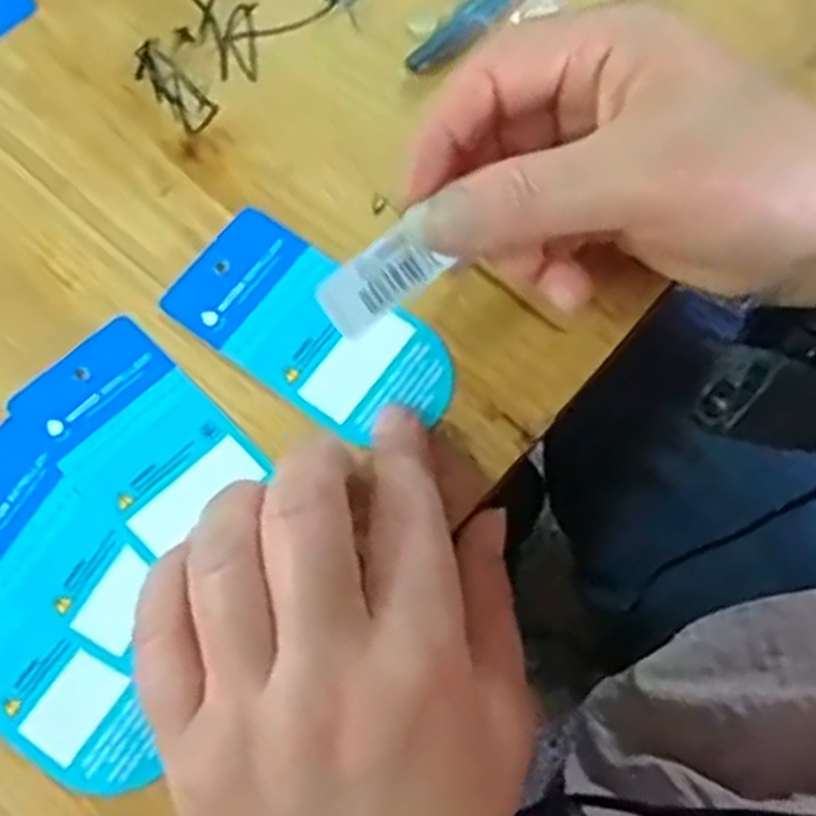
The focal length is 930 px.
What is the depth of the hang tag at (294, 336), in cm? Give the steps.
Edges: (198, 255), (437, 422)
Actual span ≈ 9.3 cm
Span in pixels = sqrt((437 - 198)^2 + (422 - 255)^2) = 292 px
Distance = focal length * actual span / span in pixels = 930 * 9.3 / 292 = 29.6 cm
